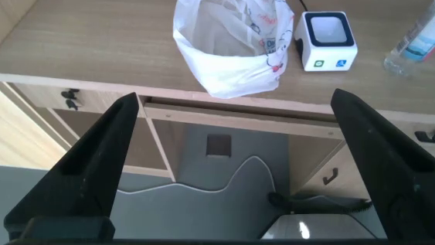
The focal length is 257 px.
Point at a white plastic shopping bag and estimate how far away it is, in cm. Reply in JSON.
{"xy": [233, 33], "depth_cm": 55.7}
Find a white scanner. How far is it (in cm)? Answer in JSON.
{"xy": [327, 38], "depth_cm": 48.3}
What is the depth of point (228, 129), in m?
1.220
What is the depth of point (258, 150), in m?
1.159
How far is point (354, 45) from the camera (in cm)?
47.6
